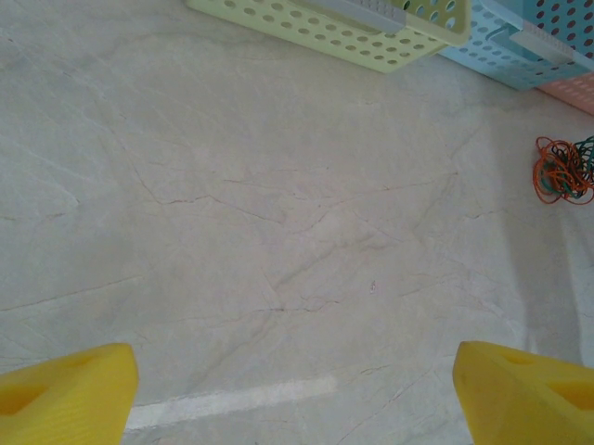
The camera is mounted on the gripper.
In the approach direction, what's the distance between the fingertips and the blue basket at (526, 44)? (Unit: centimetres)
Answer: ~29.0 centimetres.
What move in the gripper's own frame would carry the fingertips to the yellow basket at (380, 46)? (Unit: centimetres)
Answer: Right: 7.1 centimetres, up: 7.3 centimetres, forward: 25.4 centimetres.
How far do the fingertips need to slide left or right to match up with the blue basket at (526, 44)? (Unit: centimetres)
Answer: Right: 20.9 centimetres.
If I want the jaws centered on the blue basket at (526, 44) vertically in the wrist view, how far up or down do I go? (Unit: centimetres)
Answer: Up: 7.6 centimetres.
